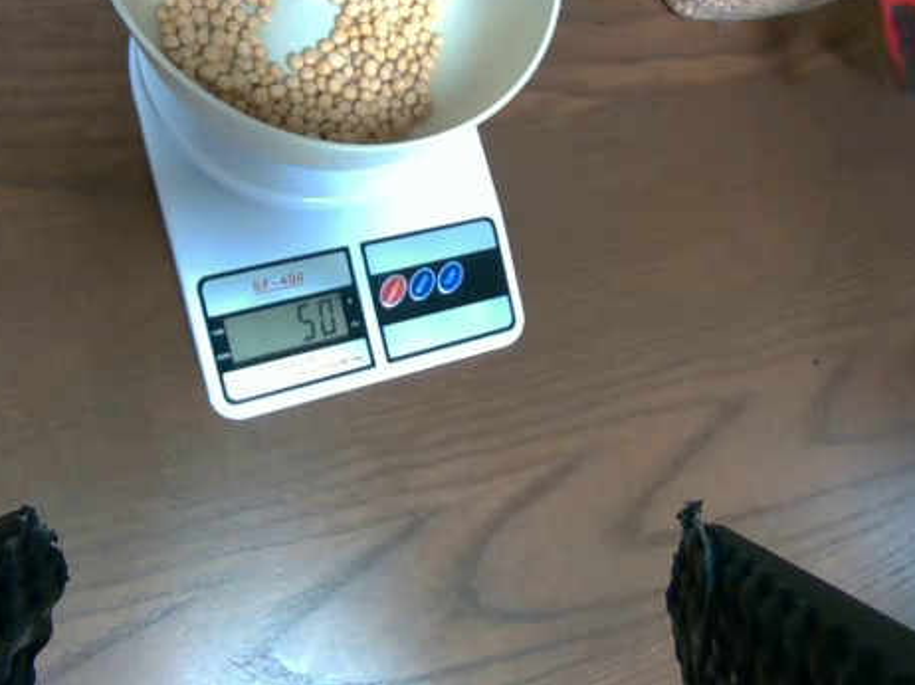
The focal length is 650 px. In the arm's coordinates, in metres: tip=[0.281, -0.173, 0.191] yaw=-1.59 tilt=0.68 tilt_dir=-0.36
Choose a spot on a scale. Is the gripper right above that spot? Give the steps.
Scale: at (347, 272)
Spot straight below the gripper: (248, 482)
Gap right in the image ≈ 0.037 m
Gap up in the image ≈ 0.092 m
Image right, in the arm's axes = (cos(yaw), sin(yaw)) = (cos(-1.59), sin(-1.59)) = (-0.019, -1.000)
Image up, in the arm's axes = (-sin(yaw), cos(yaw)) = (1.000, -0.019)
Move = gap right × image right + gap up × image up = 0.037 × (-0.019, -1.000) + 0.092 × (1.000, -0.019) = (0.091, -0.039) m
New position = tip + move = (0.281, -0.173) + (0.091, -0.039) = (0.372, -0.212) m
Distance to move = √(0.091² + (-0.039)²) = 0.099 m
Lined up (within 0.02 m)? 0.099 ≥ 0.02, so no
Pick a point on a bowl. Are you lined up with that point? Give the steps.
Bowl: at (496, 6)
Spot straight below the gripper: (248, 482)
Gap right in the image ≈ 0.082 m
Gap up in the image ≈ 0.192 m
Image right, in the arm's axes = (cos(yaw), sin(yaw)) = (cos(-1.59), sin(-1.59)) = (-0.019, -1.000)
Image up, in the arm's axes = (-sin(yaw), cos(yaw)) = (1.000, -0.019)
Move = gap right × image right + gap up × image up = 0.082 × (-0.019, -1.000) + 0.192 × (1.000, -0.019) = (0.190, -0.086) m
New position = tip + move = (0.281, -0.173) + (0.190, -0.086) = (0.471, -0.259) m
Distance to move = √(0.190² + (-0.086)²) = 0.209 m
Lined up (within 0.02 m)? 0.209 ≥ 0.02, so no
